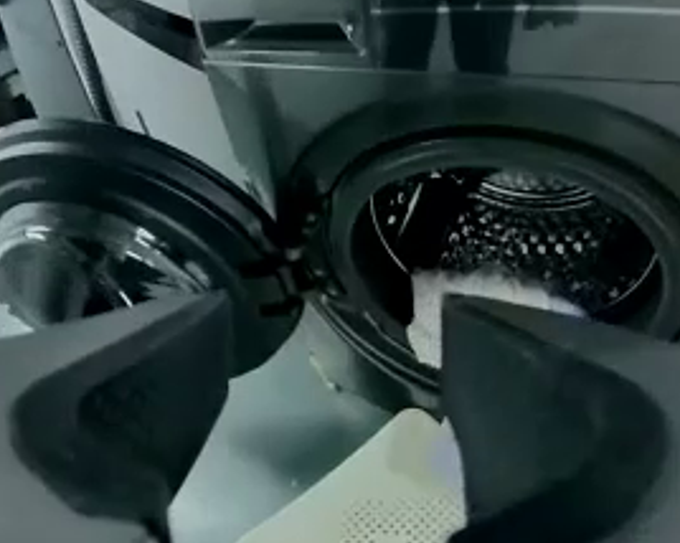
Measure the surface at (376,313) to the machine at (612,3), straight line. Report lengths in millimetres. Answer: 435 millimetres
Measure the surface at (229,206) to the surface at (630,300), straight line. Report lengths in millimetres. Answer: 448 millimetres
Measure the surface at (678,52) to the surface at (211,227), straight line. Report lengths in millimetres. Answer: 400 millimetres
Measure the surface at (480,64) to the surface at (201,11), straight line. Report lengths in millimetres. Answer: 260 millimetres
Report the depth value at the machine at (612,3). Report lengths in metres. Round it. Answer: 0.14 metres
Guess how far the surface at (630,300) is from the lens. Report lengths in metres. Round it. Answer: 0.40 metres
